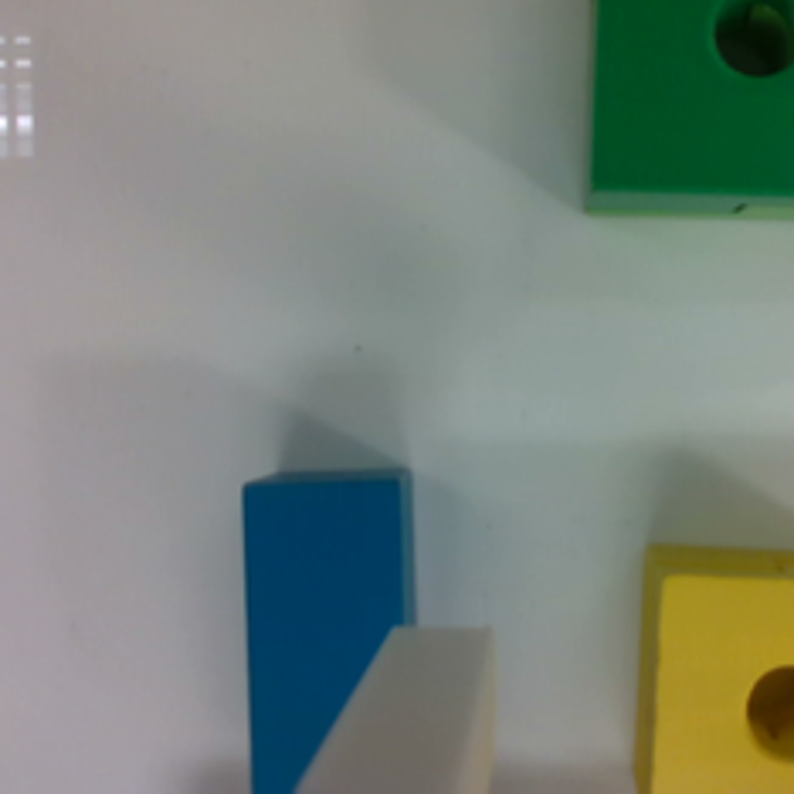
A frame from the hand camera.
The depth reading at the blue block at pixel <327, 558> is 7.5 inches.
